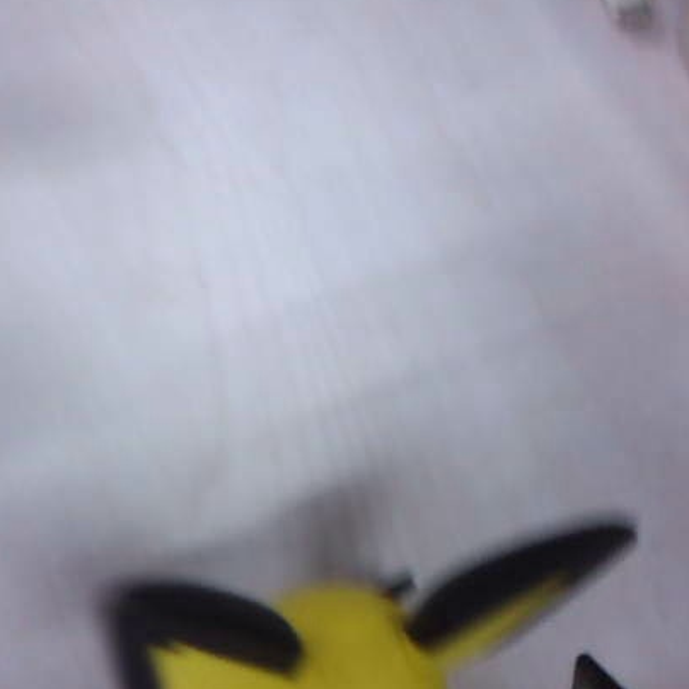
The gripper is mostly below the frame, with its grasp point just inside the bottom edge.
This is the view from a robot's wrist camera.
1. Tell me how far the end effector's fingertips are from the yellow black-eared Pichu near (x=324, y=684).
Roughly 0.8 centimeters.
